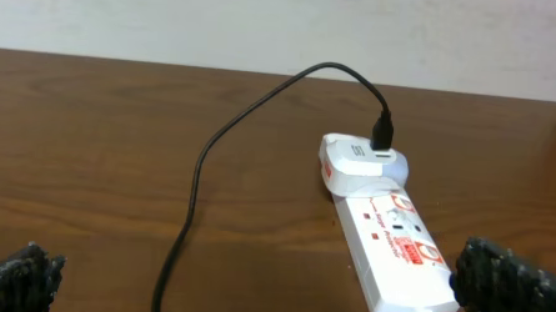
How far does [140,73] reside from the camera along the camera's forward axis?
55.8 cm

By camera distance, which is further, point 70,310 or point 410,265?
point 410,265

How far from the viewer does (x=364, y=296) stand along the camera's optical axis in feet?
1.006

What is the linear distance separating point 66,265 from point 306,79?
0.434 meters

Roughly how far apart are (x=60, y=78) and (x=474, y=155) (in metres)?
0.532

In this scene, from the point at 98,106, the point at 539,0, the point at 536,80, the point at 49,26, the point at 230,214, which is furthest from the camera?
the point at 536,80

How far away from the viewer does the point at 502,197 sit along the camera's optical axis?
17.18 inches

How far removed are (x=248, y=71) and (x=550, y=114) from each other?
0.459m

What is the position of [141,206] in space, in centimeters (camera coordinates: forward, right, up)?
(34.4, -11.8, -4.4)

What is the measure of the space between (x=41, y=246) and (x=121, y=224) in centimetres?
6.0

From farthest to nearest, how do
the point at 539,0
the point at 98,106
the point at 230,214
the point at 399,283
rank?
the point at 539,0 > the point at 98,106 > the point at 230,214 > the point at 399,283

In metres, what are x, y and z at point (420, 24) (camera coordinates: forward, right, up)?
(0.587, 0.202, 0.189)

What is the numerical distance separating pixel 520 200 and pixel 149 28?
0.502 meters

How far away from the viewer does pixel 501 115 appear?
0.609 m

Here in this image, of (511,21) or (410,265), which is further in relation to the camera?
(511,21)

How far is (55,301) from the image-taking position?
0.259 m

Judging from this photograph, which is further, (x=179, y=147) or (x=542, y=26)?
(x=542, y=26)

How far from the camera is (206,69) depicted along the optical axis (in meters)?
0.597

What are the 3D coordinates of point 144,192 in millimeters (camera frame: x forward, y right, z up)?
(358, -121, -33)

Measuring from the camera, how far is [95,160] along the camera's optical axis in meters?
0.385

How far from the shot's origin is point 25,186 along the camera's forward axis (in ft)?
1.112

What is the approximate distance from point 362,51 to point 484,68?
7.51 inches

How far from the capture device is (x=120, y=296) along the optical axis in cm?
27.1
